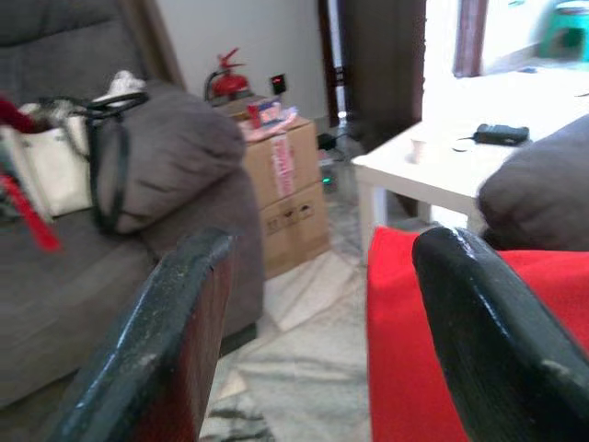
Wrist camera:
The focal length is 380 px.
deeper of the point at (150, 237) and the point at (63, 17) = the point at (63, 17)
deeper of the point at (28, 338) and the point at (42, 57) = the point at (42, 57)
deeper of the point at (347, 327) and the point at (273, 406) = the point at (347, 327)
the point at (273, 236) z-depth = 1014 mm
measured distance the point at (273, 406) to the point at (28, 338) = 465 mm
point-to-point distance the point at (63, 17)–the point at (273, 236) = 732 mm
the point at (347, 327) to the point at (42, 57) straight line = 965 mm
